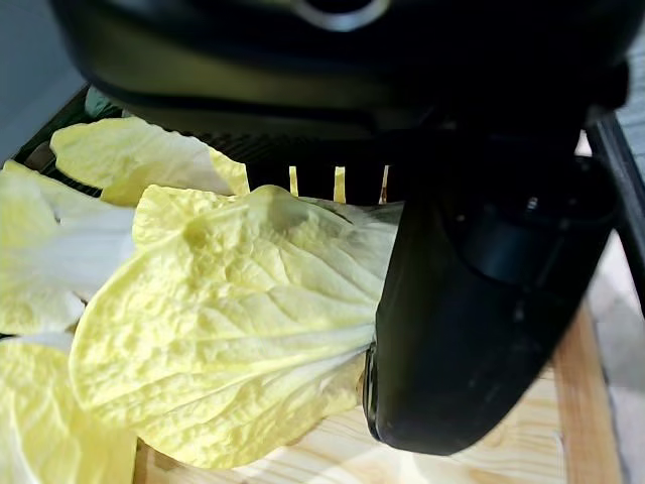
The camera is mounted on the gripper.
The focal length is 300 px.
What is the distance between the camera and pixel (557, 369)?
Close to 11.1 cm.
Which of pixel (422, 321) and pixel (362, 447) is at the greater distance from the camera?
Pixel (362, 447) is further away.
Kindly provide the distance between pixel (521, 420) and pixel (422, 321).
About 9.2 cm.
